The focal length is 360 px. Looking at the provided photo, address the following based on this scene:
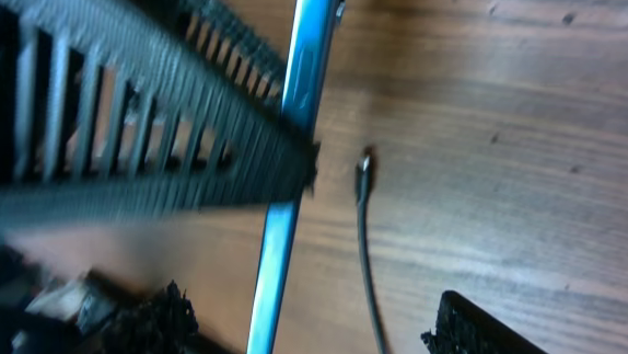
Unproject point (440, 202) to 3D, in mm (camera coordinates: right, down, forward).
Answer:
(72, 14, 202)

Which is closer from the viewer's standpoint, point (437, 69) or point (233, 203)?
point (233, 203)

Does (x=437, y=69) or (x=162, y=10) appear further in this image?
(x=437, y=69)

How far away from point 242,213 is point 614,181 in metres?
0.237

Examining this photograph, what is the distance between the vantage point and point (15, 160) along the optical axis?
2.62 inches

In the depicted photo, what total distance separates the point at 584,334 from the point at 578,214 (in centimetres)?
7.0

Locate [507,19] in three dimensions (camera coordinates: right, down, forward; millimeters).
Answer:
(86, -70, 156)

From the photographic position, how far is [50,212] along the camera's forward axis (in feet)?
0.216

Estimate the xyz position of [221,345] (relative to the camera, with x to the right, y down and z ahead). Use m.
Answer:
(-0.100, 0.183, 0.384)

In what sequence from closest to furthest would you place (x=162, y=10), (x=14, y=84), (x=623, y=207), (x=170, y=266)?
(x=14, y=84)
(x=162, y=10)
(x=623, y=207)
(x=170, y=266)

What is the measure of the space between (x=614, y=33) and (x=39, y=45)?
7.40 inches

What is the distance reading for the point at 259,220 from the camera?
284mm

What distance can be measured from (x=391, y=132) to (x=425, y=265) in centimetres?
8.7

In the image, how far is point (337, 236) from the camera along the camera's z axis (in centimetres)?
24.9

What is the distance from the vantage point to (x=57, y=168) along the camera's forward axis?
0.220 ft

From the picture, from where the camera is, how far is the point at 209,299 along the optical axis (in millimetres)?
364

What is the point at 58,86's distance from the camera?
6.3cm

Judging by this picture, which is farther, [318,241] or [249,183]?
[318,241]

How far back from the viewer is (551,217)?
0.175 m

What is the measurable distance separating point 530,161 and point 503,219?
0.034 metres

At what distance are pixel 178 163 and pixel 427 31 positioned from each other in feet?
0.490

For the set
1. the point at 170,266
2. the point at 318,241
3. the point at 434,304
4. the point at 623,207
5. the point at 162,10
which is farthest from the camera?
the point at 170,266

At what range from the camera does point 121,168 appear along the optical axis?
7.1cm
